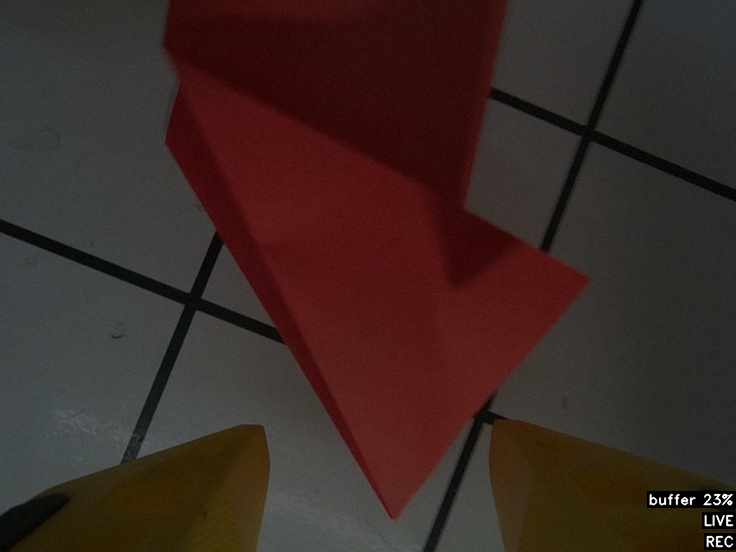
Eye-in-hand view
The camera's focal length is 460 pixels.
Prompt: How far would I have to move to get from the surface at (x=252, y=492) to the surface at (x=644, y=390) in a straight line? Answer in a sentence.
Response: I get 0.131m.

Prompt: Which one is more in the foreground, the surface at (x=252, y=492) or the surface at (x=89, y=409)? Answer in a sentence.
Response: The surface at (x=252, y=492) is the nearer one.

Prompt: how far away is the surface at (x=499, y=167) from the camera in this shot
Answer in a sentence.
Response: The camera is 0.149m from the surface at (x=499, y=167).

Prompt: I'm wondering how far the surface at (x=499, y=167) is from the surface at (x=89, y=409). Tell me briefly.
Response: Roughly 0.153m.

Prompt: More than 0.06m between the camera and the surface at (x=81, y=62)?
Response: Yep.

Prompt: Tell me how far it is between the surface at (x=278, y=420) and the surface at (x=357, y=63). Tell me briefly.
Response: Looks like 0.118m.

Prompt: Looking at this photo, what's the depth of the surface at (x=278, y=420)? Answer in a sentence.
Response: The camera is 0.144m from the surface at (x=278, y=420).

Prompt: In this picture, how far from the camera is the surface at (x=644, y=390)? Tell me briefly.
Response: Around 0.150m.

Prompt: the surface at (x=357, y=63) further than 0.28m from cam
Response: Nope.

